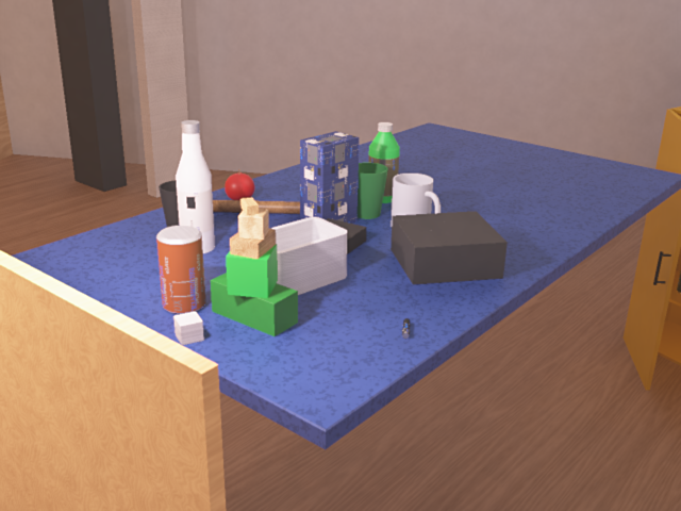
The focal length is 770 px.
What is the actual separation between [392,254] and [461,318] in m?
0.253

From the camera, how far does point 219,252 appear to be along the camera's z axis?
1376mm

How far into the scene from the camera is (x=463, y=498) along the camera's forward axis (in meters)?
2.097

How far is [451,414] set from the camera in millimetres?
2452

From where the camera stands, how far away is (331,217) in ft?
4.819

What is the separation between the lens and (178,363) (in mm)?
718

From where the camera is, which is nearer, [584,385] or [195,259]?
[195,259]

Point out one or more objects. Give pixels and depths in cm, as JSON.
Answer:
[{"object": "box", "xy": [447, 247], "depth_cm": 125.3}, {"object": "bottle", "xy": [195, 186], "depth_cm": 131.9}, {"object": "mug", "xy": [413, 195], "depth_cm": 144.4}, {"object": "cube", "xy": [252, 274], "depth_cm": 108.7}]

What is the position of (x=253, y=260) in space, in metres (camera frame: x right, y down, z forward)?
(-0.122, 0.007, 1.077)

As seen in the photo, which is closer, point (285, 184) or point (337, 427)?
point (337, 427)

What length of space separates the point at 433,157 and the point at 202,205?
2.612 ft

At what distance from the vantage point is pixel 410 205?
4.767ft

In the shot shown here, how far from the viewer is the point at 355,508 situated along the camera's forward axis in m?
2.055

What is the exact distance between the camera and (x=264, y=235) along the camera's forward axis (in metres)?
1.084

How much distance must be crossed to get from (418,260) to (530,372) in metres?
1.588

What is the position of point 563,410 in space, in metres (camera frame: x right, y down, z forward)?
(0.722, 0.502, 2.484)

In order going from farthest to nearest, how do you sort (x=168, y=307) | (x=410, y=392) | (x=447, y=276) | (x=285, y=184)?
(x=410, y=392) → (x=285, y=184) → (x=447, y=276) → (x=168, y=307)

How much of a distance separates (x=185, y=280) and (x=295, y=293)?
165 millimetres
